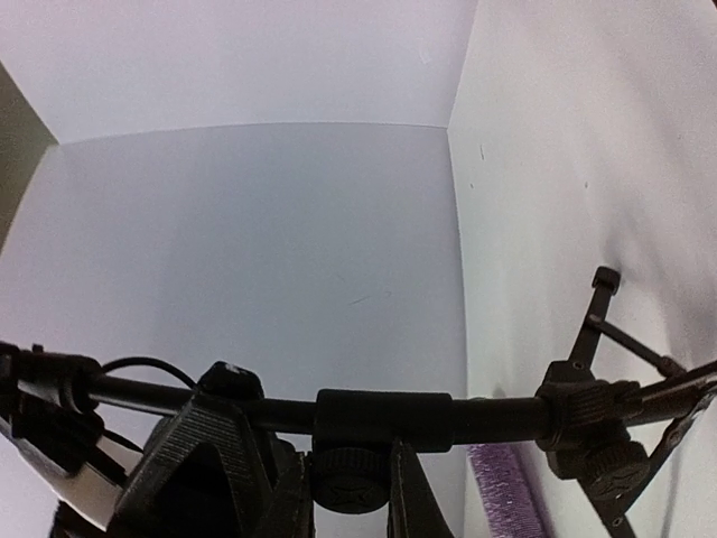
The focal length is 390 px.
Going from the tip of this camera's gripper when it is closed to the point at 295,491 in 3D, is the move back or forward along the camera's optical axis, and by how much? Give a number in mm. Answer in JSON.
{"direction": "back", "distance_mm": 22}

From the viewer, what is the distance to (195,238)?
622 mm

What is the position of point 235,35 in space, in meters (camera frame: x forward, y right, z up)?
(0.535, -0.189, 0.386)

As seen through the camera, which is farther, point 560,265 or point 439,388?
point 439,388

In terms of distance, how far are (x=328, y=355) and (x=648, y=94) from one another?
48.2 cm

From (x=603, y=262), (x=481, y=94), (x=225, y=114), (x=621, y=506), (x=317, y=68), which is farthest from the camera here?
(x=225, y=114)

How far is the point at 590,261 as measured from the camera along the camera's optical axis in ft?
0.718

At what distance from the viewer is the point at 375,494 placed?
8.6 cm

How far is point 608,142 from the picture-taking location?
0.626 feet

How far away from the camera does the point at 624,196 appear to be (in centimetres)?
17.9

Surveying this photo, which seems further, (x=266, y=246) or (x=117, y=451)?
(x=266, y=246)

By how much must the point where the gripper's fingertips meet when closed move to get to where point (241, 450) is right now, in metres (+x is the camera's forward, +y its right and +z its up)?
(0.008, -0.031, 0.000)

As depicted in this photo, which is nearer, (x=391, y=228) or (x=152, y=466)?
(x=152, y=466)

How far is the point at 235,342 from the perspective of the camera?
1.789 ft

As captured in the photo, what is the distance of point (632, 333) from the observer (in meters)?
0.169

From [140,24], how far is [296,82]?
304mm

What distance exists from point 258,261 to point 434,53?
44.5cm

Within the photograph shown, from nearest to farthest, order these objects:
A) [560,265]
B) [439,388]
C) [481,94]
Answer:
[560,265] → [481,94] → [439,388]

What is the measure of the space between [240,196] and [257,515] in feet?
1.994

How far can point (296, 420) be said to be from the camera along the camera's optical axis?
105mm

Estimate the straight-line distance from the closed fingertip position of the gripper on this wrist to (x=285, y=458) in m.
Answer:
0.052

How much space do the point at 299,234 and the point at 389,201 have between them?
6.29 inches

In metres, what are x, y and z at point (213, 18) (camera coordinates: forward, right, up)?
(0.500, -0.220, 0.402)

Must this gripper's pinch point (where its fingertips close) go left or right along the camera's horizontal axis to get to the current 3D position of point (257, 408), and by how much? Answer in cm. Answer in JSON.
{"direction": "left", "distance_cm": 2.7}

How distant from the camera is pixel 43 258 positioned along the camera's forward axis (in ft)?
2.022

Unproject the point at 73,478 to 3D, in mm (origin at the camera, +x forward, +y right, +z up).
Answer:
(125, -125, -94)

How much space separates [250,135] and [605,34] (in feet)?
2.175
